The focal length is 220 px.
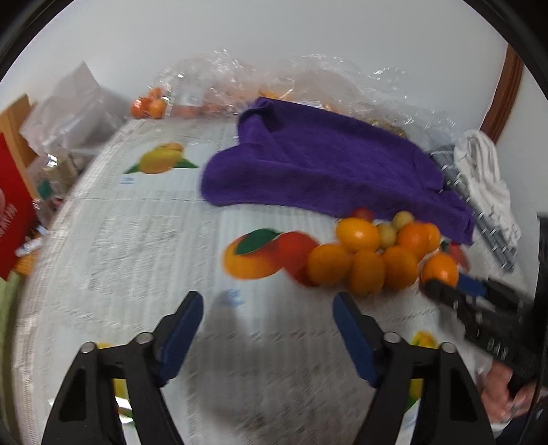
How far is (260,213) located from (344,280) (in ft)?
0.300

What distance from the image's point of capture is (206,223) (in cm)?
17.3

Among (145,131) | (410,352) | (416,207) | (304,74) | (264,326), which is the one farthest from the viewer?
(304,74)

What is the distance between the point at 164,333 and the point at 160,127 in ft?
1.012

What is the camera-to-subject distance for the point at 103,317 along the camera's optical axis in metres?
0.102

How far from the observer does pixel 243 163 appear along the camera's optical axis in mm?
177

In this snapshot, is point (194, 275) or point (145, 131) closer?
point (194, 275)

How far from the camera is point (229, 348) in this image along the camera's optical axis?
4.43 inches

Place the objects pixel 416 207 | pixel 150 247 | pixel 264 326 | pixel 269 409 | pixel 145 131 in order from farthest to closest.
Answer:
pixel 145 131 → pixel 416 207 → pixel 150 247 → pixel 264 326 → pixel 269 409

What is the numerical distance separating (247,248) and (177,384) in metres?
0.110

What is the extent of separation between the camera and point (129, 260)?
135 mm

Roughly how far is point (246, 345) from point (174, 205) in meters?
0.133

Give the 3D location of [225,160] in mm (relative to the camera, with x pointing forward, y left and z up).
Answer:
(181, 42, 56)

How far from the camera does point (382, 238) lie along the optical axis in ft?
0.585

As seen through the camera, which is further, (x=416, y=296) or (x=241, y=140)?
(x=241, y=140)

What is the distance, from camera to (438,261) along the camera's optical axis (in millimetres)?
151

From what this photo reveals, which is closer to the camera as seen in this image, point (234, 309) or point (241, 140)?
point (234, 309)

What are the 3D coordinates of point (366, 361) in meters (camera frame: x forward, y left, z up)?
(0.064, -0.037, -0.053)

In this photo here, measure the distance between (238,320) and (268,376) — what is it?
41mm

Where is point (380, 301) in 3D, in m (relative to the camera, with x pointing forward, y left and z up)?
(0.152, -0.088, -0.063)

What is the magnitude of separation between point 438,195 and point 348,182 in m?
0.232

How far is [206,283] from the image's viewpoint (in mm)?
138

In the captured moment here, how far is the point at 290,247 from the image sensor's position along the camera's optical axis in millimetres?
172
